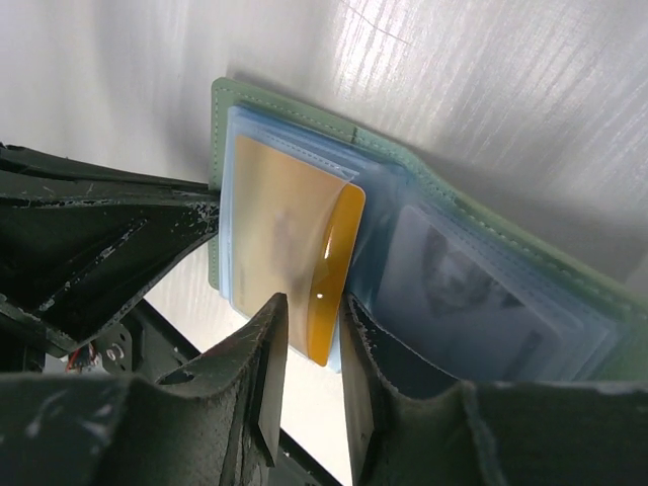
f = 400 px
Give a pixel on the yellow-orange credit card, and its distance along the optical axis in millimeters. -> [294, 243], 142 mm
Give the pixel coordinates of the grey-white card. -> [456, 278]
